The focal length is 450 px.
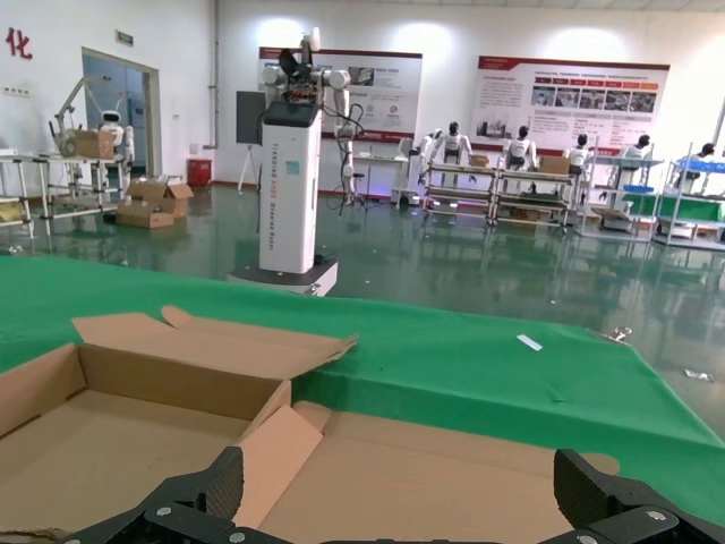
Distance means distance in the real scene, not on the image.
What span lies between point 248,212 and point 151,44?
8.326 ft

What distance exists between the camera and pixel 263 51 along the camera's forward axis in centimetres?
651.1

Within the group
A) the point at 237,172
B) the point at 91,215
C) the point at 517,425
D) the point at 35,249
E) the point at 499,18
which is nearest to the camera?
the point at 517,425

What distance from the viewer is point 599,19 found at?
582.2cm

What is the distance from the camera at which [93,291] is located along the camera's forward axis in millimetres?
754

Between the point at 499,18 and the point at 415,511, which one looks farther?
the point at 499,18

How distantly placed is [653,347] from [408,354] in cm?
272.8

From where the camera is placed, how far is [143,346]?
499mm

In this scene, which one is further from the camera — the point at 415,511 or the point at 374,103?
the point at 374,103

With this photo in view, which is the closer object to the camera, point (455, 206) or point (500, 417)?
point (500, 417)

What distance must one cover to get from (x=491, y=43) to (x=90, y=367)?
681.5 centimetres

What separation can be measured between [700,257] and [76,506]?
611.0 cm

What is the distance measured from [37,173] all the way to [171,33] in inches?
107.97

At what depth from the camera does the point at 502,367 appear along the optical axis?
0.595 metres

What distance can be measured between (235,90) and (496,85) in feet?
12.612

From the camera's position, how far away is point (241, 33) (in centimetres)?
646.1

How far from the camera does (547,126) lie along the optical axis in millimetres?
6208

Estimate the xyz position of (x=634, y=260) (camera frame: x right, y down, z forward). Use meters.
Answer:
(2.869, -0.155, 4.678)

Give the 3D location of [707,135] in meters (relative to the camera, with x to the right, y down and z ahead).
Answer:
(4.613, -1.876, 5.908)

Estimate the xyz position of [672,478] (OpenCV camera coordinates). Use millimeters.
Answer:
(291, 193, 416)

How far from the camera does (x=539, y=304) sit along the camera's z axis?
128.59 inches

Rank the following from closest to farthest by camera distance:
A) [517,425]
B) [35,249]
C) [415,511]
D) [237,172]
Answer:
[415,511], [517,425], [35,249], [237,172]

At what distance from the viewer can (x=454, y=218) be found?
6089 millimetres
